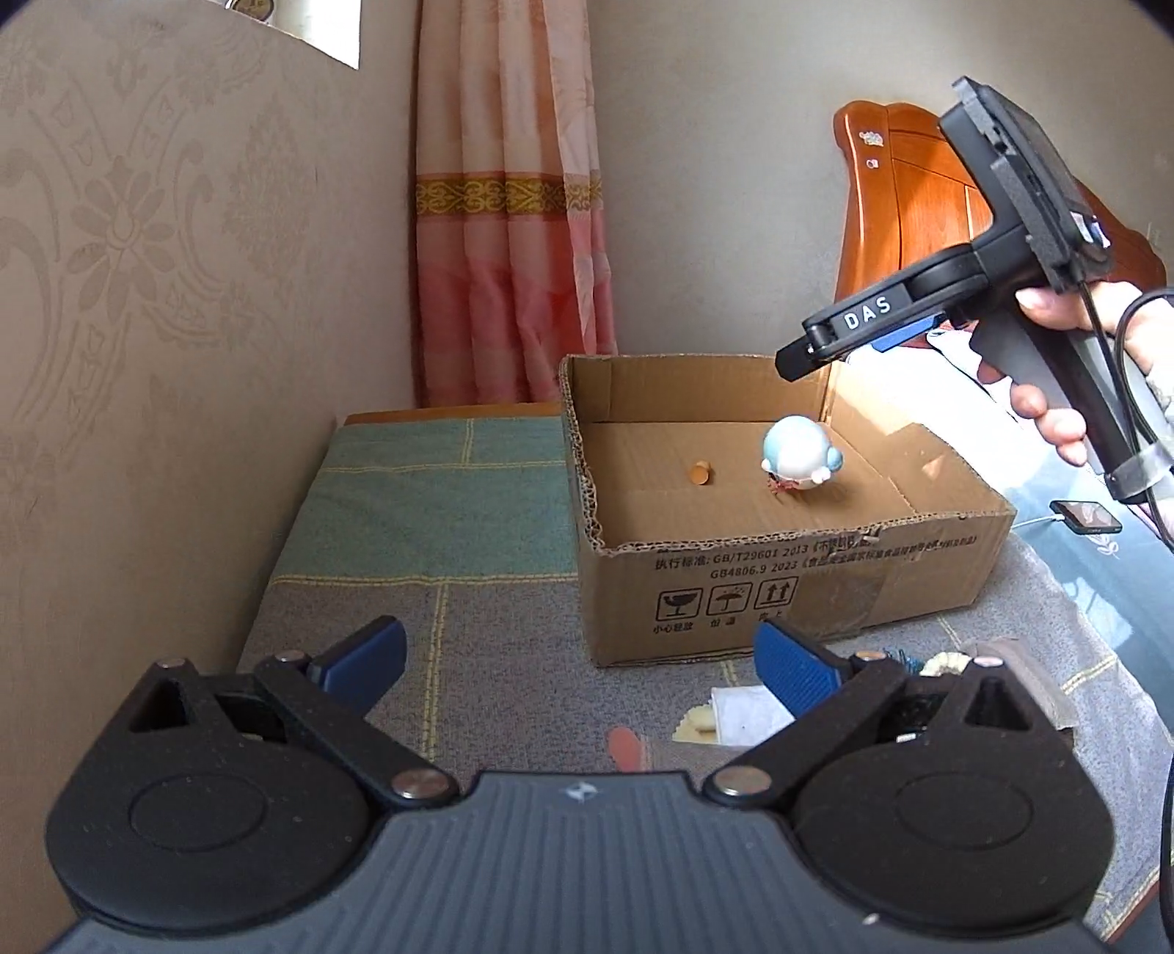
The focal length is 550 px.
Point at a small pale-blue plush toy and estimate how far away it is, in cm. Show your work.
Position in the image: (800, 459)
Endpoints: (784, 417), (813, 487)
Apparent size = sqrt((813 - 784)^2 + (487 - 417)^2) = 76 px
Actual size ≈ 5.0 cm
Distance = focal length * actual size / apparent size = 550 * 5.0 / 76 = 36.2 cm
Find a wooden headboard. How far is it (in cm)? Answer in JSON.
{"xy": [915, 203], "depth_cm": 97.7}
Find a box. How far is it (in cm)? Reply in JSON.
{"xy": [682, 568], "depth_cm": 22.4}
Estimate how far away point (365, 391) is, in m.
0.570
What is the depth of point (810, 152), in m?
1.032
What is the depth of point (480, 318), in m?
0.802
